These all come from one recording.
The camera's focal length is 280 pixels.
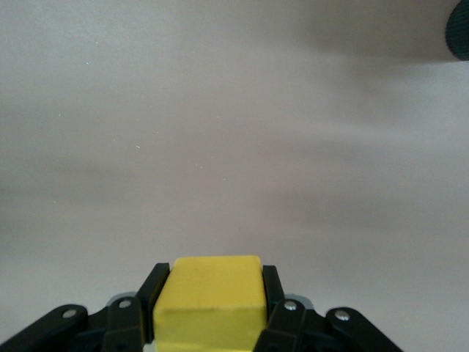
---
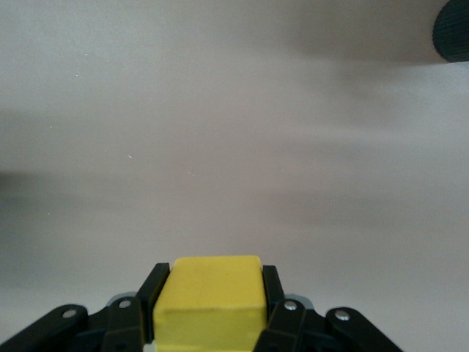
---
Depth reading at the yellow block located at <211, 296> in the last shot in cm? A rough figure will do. 12
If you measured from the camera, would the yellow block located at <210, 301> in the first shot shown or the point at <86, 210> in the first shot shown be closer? yellow block located at <210, 301> in the first shot shown
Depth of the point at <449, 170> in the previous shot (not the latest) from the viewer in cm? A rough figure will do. 50
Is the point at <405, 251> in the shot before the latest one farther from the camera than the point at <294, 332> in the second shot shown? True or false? True
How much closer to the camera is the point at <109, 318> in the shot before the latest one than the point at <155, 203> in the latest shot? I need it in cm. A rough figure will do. 39
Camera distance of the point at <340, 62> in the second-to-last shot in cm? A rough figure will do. 43
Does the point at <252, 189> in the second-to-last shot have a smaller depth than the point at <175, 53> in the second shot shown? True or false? False
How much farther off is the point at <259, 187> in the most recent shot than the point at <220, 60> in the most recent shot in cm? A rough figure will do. 7
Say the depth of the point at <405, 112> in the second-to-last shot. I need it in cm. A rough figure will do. 46
